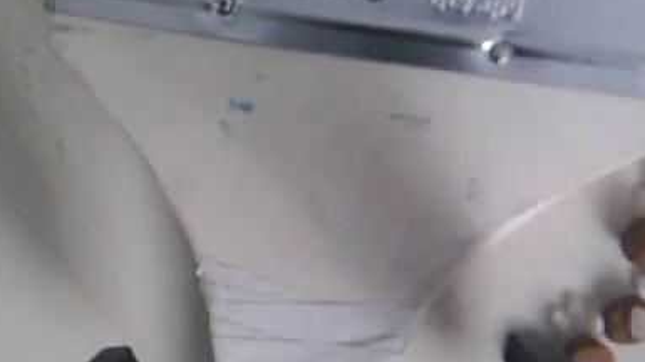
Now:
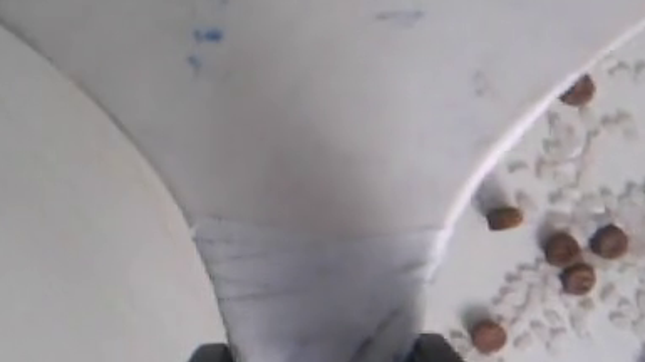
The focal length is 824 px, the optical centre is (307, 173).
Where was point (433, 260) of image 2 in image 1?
moved
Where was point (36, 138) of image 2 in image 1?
out of view
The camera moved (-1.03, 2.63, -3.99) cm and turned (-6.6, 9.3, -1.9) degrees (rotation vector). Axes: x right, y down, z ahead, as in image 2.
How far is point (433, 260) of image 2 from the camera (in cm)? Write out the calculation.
Same point in image 1: it moved, so can't triangulate
Estimated depth ≈ 10.8 cm
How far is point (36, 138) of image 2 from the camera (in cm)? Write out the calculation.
Same point in image 1: out of view, so can't triangulate
Estimated depth ≈ 17.9 cm
